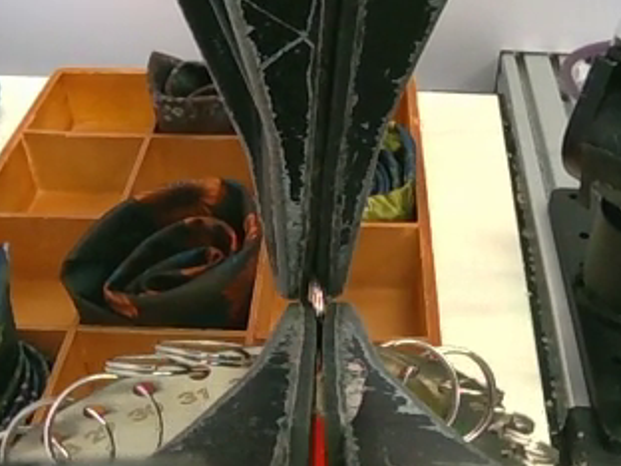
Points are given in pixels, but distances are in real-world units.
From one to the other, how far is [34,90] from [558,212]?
423mm

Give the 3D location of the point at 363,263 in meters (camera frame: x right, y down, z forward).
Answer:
(0.029, 0.017, 0.431)

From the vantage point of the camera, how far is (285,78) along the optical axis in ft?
0.370

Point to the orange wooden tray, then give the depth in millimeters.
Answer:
(84, 108), 564 millimeters

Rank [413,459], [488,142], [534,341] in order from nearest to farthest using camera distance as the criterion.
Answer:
1. [413,459]
2. [534,341]
3. [488,142]

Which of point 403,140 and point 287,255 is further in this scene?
point 403,140

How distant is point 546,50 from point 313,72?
0.608m

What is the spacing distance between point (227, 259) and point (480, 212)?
203 millimetres

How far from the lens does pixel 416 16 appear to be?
10.9 cm

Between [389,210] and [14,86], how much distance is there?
37.3cm

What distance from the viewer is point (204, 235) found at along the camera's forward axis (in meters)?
0.402

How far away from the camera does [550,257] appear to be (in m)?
0.458

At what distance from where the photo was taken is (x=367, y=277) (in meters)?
0.435

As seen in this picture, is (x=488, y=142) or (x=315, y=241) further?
(x=488, y=142)

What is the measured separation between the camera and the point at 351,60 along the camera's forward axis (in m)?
0.113

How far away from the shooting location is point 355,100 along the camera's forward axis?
118mm

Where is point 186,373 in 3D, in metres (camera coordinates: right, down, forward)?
(-0.054, 0.061, 0.342)

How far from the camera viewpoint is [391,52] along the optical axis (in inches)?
4.43
